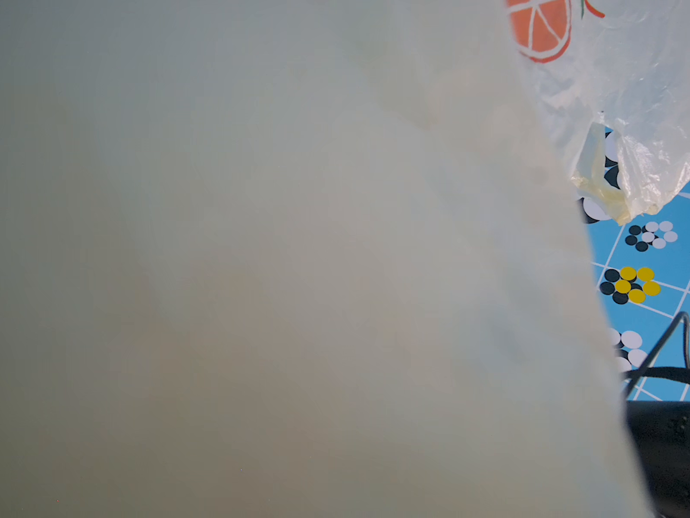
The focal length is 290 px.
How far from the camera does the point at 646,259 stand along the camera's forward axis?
53.2 cm

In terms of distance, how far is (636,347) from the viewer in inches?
21.43

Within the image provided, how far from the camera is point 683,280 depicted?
0.49 meters

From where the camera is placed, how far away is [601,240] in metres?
0.59
